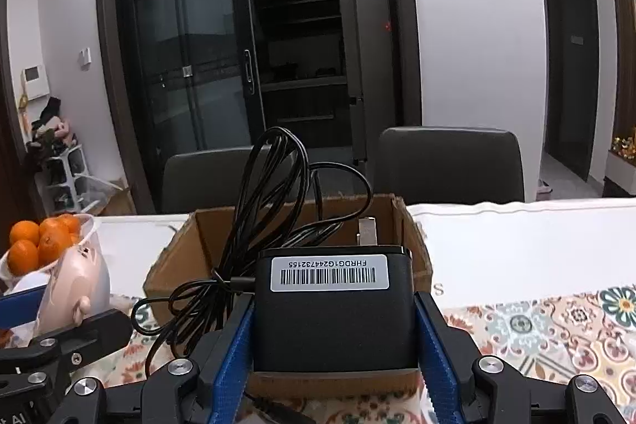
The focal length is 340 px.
Pushing the black adapter to the box near (x=194, y=250) moves it, in depth from the camera, farther
If the black adapter were picked up and set down at the box near (x=194, y=250), it would have traveled across the image to the left.
